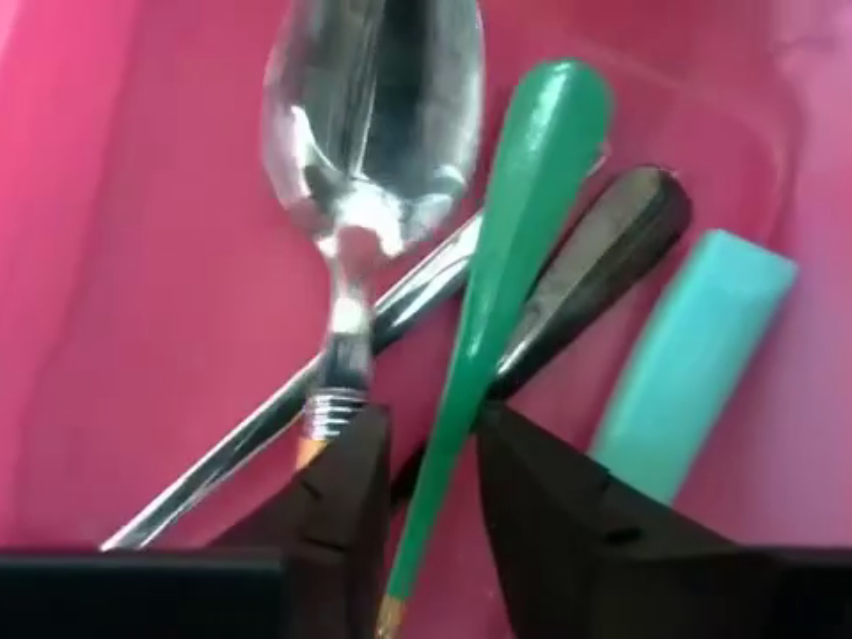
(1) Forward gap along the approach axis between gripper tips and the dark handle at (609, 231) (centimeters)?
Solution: 1.7 centimeters
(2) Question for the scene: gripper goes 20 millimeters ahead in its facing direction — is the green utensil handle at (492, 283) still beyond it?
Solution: no
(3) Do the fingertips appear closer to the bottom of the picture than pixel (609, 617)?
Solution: no
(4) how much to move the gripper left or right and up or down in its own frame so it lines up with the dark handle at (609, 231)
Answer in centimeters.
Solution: 3.5 centimeters to the right, 3.4 centimeters up
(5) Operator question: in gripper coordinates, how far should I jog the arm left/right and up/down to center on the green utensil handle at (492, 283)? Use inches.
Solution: 0.4 inches to the right, 1.0 inches up
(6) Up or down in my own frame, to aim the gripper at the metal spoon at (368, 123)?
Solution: up
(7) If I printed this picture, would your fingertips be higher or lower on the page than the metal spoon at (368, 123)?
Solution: lower
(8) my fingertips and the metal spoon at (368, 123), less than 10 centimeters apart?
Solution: yes
